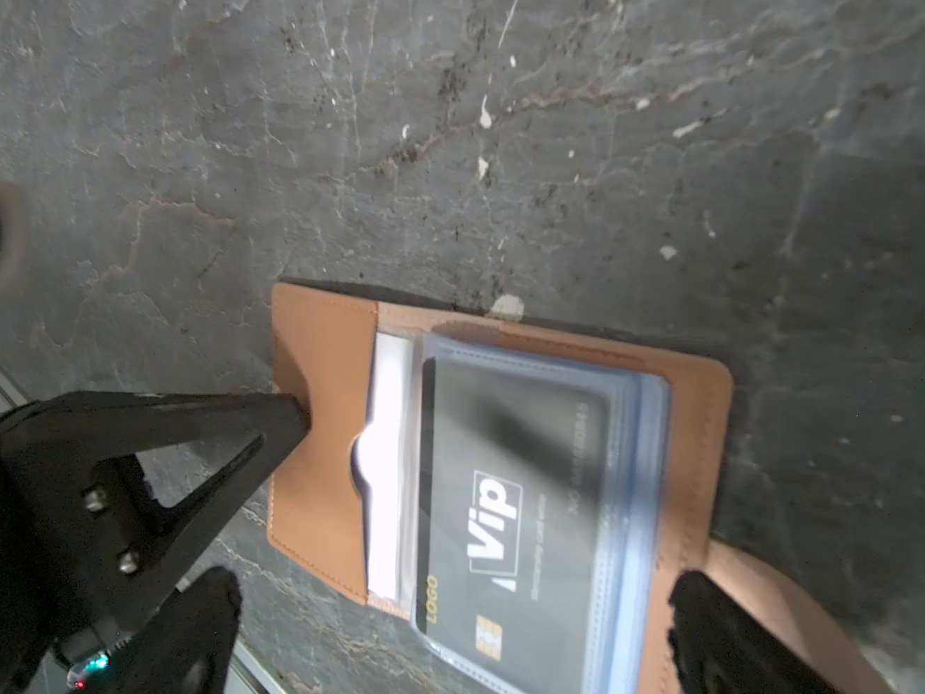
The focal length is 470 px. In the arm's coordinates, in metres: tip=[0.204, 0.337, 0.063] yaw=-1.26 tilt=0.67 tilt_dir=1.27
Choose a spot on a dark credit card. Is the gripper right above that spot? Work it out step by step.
Dark credit card: pixel (511, 434)
Spot straight below the gripper: (530, 507)
Error right in the image ≈ -0.006 m
Error up in the image ≈ 0.019 m
Image right, in the arm's axes = (cos(yaw), sin(yaw)) = (cos(-1.26), sin(-1.26)) = (0.306, -0.952)
Image up, in the arm's axes = (-sin(yaw), cos(yaw)) = (0.952, 0.306)
Move = error right · image right + error up · image up = -0.006 · (0.306, -0.952) + 0.019 · (0.952, 0.306) = (0.016, 0.012) m
Target = tip + move = (0.204, 0.337) + (0.016, 0.012) = (0.220, 0.349) m
Distance to move = √(0.016² + 0.012²) = 0.02000 m
Lined up (within 0.02 m)? 0.02000 ≥ 0.02, so no
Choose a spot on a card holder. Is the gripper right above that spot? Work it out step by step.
Card holder: pixel (325, 325)
Spot straight below the gripper: (530, 507)
Error right in the image ≈ -0.085 m
Error up in the image ≈ 0.040 m
Image right, in the arm's axes = (cos(yaw), sin(yaw)) = (cos(-1.26), sin(-1.26)) = (0.306, -0.952)
Image up, in the arm's axes = (-sin(yaw), cos(yaw)) = (0.952, 0.306)
Move = error right · image right + error up · image up = -0.085 · (0.306, -0.952) + 0.040 · (0.952, 0.306) = (0.012, 0.093) m
Target = tip + move = (0.204, 0.337) + (0.012, 0.093) = (0.216, 0.430) m
Distance to move = √(0.012² + 0.093²) = 0.094 m
Lined up (within 0.02 m)? 0.094 ≥ 0.02, so no
